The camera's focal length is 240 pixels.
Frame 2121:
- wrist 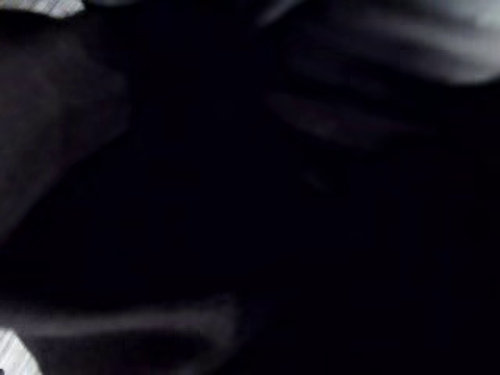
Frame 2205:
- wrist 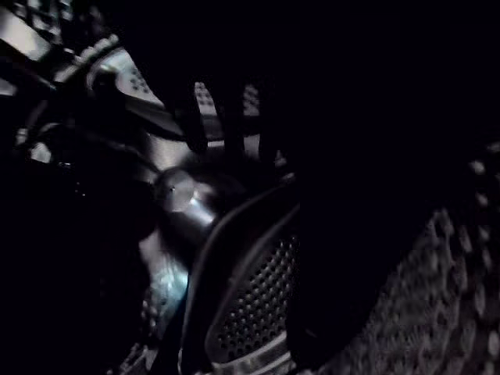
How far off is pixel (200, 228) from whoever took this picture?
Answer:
14.8 cm
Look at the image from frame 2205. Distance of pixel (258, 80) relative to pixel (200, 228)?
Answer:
10.0 cm
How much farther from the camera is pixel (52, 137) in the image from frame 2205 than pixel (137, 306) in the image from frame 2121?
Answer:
4.0 cm
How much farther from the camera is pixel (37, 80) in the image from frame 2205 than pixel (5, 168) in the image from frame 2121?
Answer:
3.8 cm
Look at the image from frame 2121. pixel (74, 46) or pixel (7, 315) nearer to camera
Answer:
Pixel (7, 315)
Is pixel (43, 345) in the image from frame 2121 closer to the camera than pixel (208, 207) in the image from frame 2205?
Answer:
Yes
